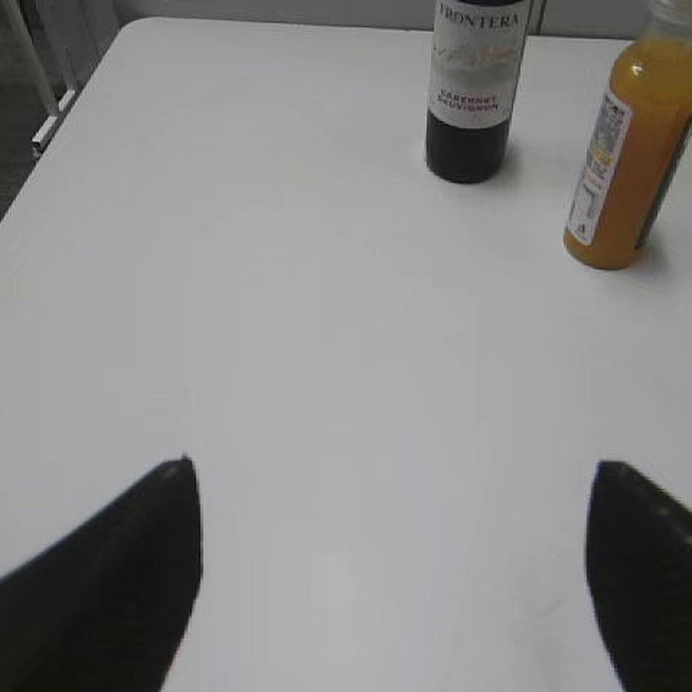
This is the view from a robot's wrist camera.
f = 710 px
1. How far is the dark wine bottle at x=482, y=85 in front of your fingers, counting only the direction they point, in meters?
About 0.401 meters
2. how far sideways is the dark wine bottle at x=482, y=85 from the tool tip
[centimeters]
Right 6.4 centimeters
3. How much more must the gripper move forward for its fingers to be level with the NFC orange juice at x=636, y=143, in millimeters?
About 313 millimeters
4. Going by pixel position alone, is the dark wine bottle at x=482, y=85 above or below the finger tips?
Above
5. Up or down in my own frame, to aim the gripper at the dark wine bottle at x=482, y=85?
Up
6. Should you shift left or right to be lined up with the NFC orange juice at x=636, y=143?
Right
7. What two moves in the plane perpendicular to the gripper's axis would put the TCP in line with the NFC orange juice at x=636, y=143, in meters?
Right 0.141 meters and up 0.028 meters
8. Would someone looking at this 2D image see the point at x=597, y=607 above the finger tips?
No
